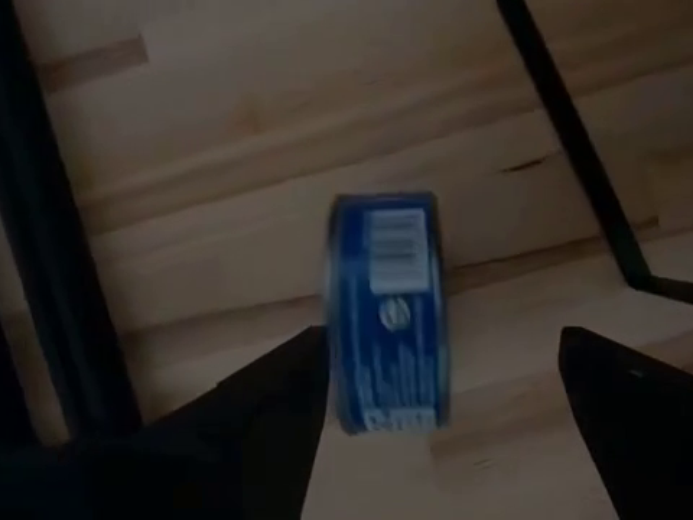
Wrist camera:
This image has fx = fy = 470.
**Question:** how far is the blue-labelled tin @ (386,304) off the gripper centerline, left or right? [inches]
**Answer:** 0.6 inches to the left

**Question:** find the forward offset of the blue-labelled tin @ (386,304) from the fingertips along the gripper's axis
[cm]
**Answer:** 1.4 centimeters

